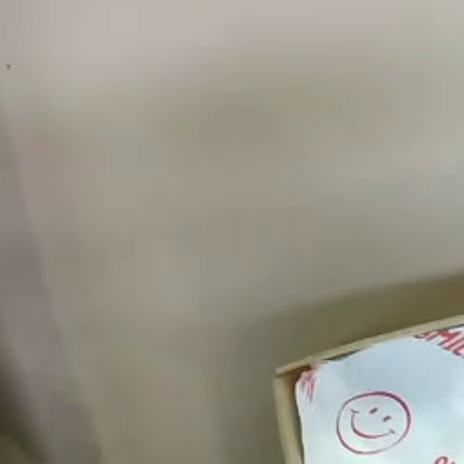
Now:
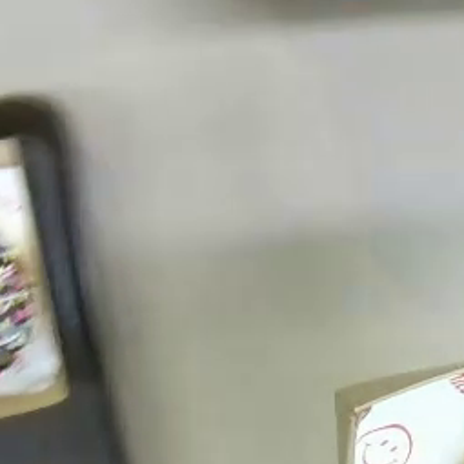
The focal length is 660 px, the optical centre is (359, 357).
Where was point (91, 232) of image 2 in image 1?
out of view
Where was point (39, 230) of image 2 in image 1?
out of view
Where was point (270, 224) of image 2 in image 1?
out of view
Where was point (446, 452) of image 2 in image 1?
moved
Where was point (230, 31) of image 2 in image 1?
out of view
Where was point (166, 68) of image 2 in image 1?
out of view
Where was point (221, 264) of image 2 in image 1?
out of view
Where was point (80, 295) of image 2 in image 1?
out of view
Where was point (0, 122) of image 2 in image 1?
out of view
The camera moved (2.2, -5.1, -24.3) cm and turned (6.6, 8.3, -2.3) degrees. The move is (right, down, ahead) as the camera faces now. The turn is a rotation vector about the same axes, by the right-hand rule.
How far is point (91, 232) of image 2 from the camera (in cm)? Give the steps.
Same point in image 1: out of view, so can't triangulate
Depth ≈ 35.1 cm
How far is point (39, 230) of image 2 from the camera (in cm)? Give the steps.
Same point in image 1: out of view, so can't triangulate
Depth ≈ 33.0 cm
